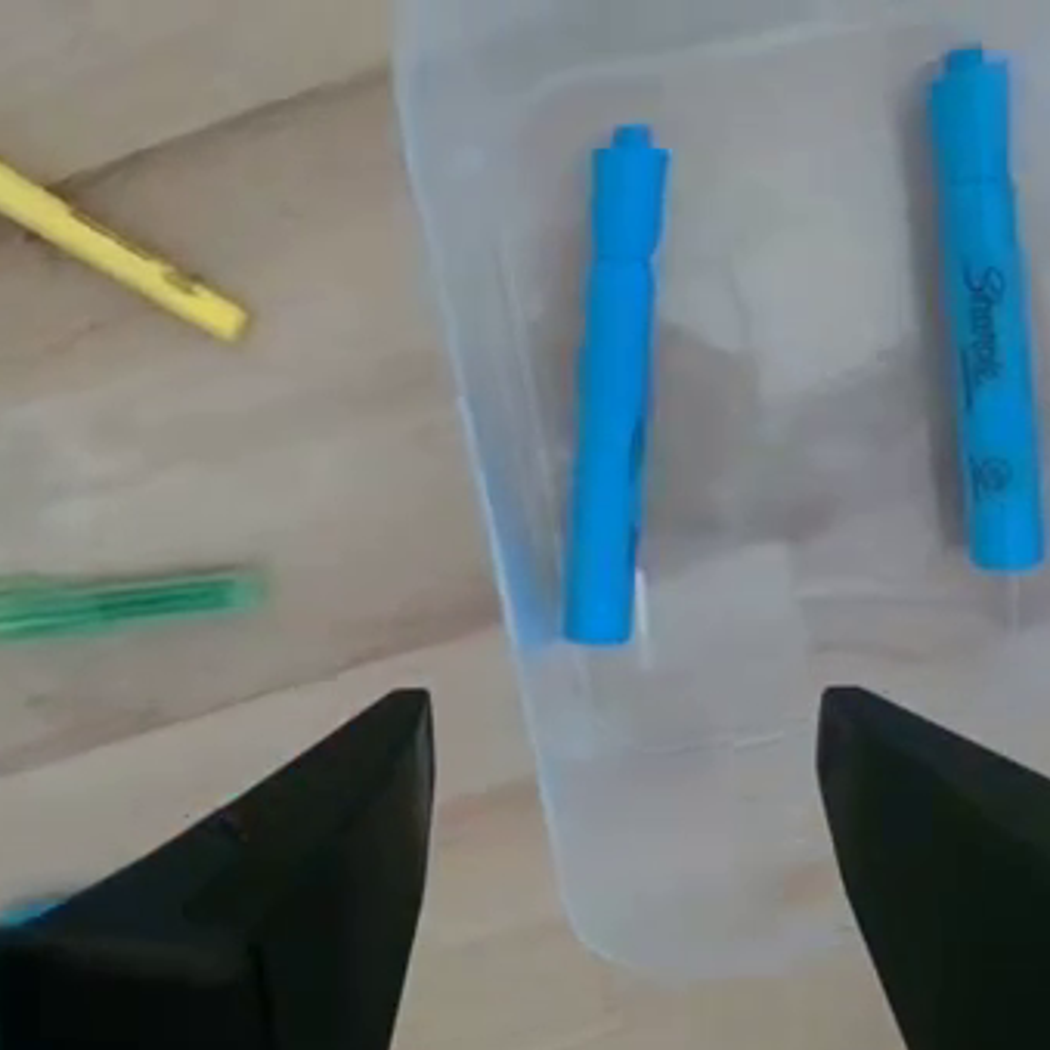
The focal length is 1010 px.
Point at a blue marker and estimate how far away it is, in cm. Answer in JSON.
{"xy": [974, 88], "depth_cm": 21.8}
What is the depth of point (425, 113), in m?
0.234
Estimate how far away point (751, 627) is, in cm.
27.0
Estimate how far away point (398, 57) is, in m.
0.231
